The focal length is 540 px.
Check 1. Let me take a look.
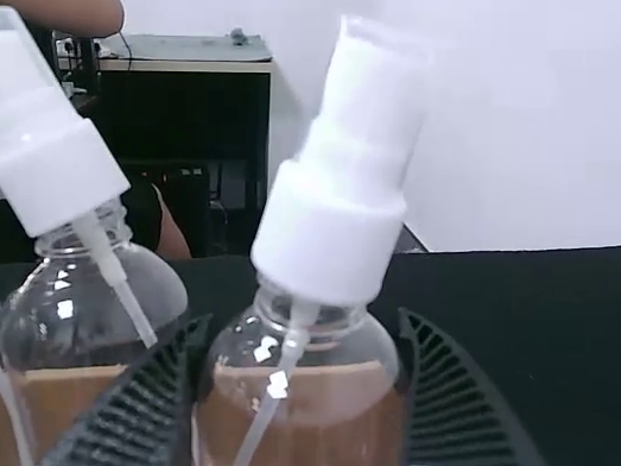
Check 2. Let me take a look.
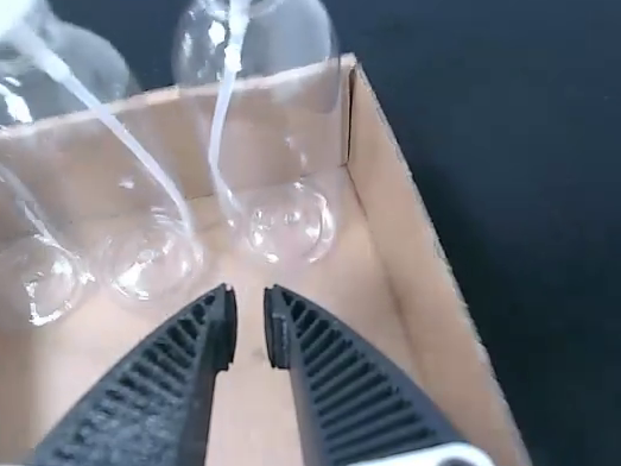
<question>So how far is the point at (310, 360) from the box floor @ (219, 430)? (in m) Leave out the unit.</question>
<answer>0.087</answer>
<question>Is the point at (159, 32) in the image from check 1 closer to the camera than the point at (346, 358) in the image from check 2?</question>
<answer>no</answer>
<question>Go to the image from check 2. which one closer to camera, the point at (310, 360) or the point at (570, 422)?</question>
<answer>point at (310, 360)</answer>
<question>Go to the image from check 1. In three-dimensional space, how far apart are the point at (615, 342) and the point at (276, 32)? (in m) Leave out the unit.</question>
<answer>1.518</answer>
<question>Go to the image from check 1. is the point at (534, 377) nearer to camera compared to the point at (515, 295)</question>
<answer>yes</answer>
